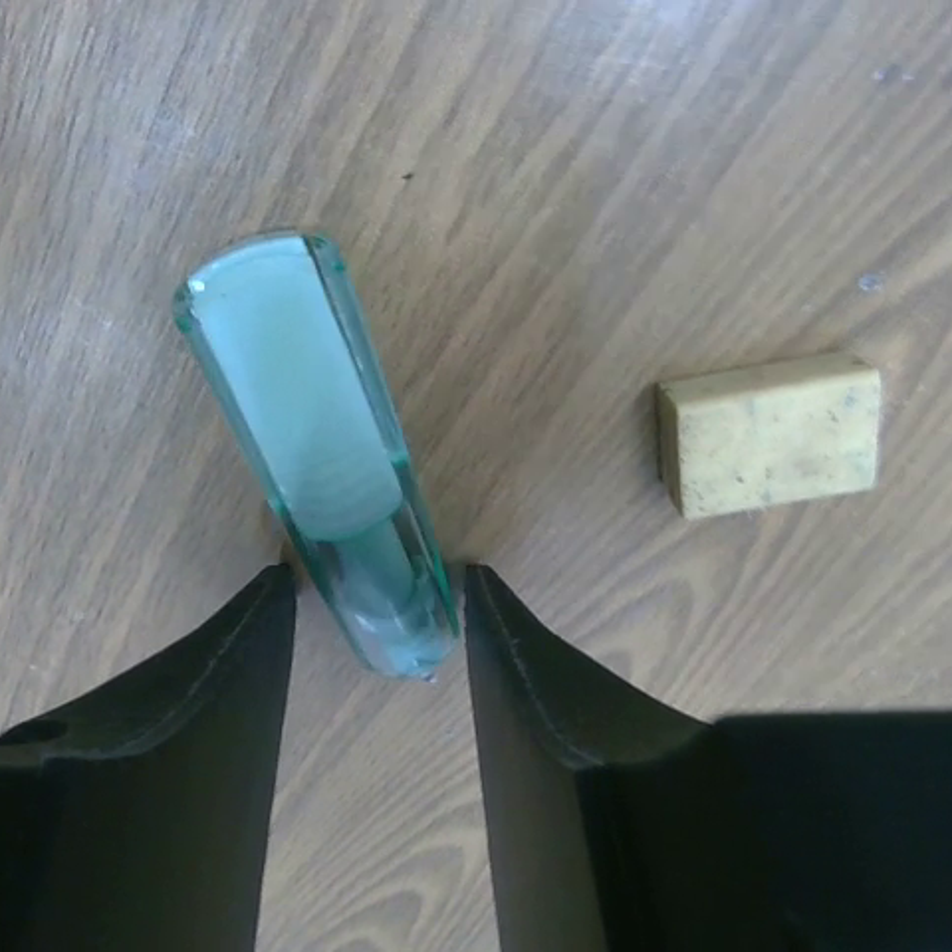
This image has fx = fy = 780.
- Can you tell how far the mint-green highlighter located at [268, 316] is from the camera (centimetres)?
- 11.5 cm
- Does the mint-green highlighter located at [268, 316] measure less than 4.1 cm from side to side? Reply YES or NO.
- YES
